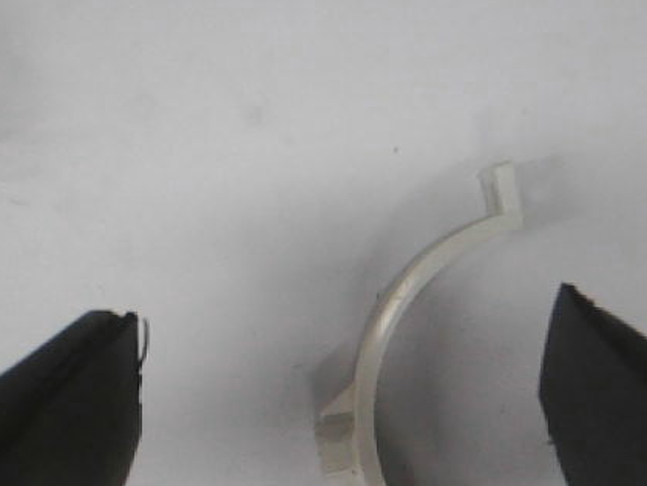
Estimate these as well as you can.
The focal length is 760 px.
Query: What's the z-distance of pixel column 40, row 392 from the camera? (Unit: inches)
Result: about 3.5 inches
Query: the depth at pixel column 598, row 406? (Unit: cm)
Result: about 10.1 centimetres
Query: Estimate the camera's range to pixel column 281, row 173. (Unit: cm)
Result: about 24.3 centimetres
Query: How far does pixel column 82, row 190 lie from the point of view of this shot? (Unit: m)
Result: about 0.243 metres
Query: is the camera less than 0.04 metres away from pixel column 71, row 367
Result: nope
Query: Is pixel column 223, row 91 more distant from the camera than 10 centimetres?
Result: yep
